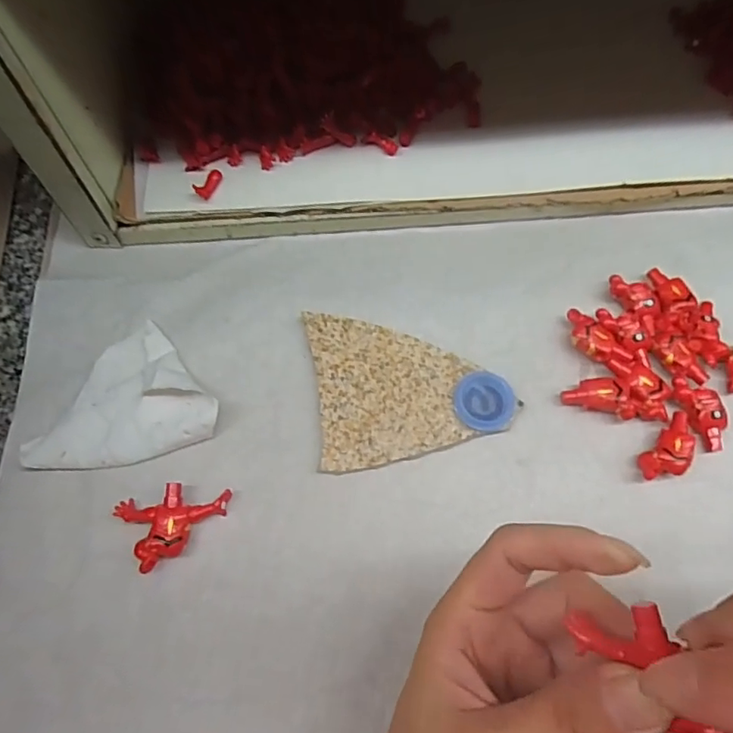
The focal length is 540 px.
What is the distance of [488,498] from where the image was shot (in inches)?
10.02

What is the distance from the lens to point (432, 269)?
303 mm

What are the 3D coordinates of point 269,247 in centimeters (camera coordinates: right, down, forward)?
(-5.5, -6.8, 30.8)

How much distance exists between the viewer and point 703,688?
0.109 m

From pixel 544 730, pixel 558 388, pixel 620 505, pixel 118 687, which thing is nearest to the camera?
pixel 544 730

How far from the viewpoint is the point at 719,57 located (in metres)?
0.337

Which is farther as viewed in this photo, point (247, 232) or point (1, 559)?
point (247, 232)

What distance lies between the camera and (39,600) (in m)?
0.231

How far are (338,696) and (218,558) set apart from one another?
0.077 meters

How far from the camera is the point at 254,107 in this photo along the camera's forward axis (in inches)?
12.18

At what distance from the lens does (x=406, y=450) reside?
0.258m

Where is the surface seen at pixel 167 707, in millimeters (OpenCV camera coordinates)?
(-80, 138, 217)

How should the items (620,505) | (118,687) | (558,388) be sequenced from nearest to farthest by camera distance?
(118,687) < (620,505) < (558,388)

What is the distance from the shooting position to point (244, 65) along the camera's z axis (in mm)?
308

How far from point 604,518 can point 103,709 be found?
228mm

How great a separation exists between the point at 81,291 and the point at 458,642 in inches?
10.03

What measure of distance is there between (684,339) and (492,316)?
98mm

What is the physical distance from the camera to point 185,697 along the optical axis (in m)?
0.219

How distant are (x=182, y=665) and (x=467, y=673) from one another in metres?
0.126

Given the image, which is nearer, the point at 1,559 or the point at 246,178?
the point at 1,559

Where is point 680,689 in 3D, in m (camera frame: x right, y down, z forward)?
(0.065, 0.067, 0.112)

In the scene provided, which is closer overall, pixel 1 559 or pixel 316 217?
pixel 1 559

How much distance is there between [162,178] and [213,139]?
0.037m
